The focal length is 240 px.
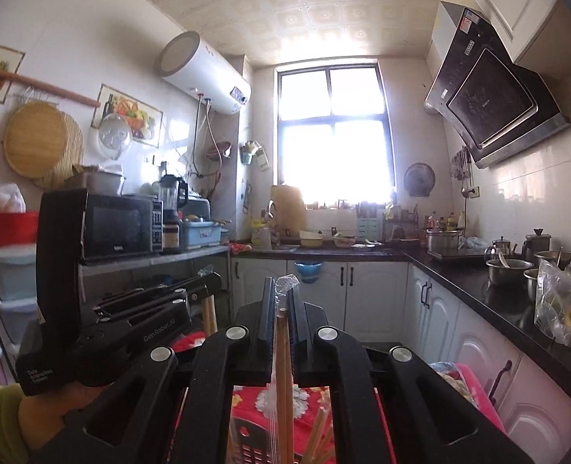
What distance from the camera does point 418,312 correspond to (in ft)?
3.705

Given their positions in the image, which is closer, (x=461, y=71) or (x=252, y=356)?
(x=252, y=356)

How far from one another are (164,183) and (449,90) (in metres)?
1.712

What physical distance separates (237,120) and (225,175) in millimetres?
536

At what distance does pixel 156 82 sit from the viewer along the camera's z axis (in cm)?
134.0

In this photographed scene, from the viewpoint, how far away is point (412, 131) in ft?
6.175

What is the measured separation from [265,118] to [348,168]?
3.264 feet

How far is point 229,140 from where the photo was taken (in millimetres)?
2037

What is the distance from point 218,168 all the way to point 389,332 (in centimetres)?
187.5

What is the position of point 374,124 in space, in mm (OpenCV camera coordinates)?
(880, -1042, 2089)

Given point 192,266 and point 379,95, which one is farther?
point 379,95

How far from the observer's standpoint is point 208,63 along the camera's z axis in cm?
132.4

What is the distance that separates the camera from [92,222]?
725mm

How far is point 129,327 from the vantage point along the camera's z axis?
0.095 metres

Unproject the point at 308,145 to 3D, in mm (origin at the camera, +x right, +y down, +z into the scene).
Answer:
(228, -849, 2275)

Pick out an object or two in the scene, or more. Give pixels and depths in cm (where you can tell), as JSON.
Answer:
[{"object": "red floral tabletop", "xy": [310, 397], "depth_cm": 40.8}, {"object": "basket", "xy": [251, 452]}]

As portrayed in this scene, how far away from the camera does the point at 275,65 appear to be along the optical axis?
2.257 metres

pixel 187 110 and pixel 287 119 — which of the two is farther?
pixel 287 119
